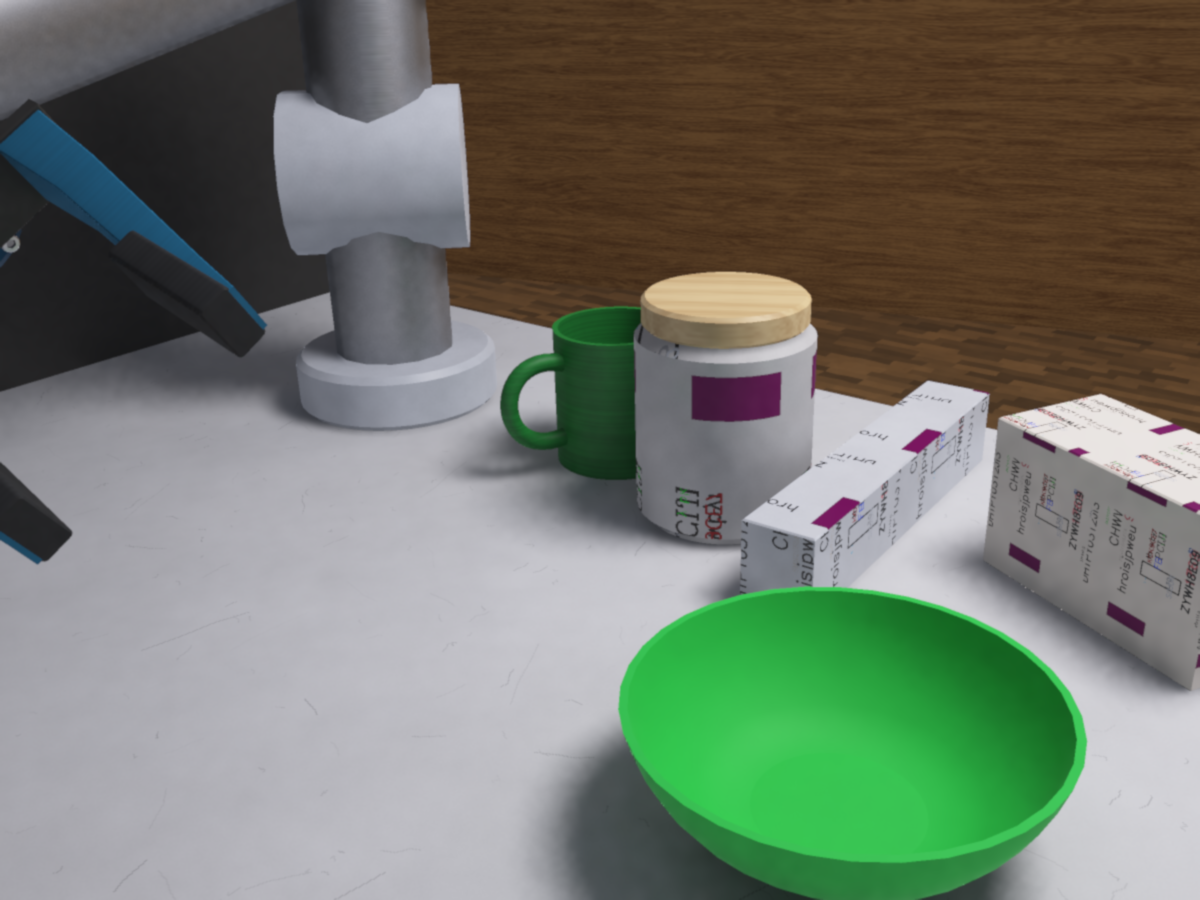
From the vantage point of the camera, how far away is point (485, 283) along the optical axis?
11.290ft

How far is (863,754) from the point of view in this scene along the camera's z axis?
0.438 meters

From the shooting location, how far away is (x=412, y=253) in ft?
2.397

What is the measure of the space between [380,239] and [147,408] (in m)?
0.206

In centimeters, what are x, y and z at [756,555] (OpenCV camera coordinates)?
(6.9, 4.7, 53.3)

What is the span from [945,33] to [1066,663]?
2.576 metres

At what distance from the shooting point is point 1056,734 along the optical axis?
0.391 meters

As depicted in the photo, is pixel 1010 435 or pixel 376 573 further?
pixel 376 573

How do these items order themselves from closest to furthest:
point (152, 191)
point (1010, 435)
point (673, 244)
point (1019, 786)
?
point (1019, 786) → point (1010, 435) → point (152, 191) → point (673, 244)

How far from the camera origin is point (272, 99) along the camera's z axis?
0.944m

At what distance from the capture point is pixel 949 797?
414mm

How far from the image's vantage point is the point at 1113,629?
0.505 m

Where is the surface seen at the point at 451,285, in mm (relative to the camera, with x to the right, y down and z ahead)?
(-422, -468, 3432)

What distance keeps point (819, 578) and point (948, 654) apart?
0.296 ft

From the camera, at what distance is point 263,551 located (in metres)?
0.604

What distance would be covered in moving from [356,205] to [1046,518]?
1.366 feet

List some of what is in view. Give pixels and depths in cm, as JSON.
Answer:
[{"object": "box", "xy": [865, 492], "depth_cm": 55.1}, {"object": "mug", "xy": [585, 393], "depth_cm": 65.4}]
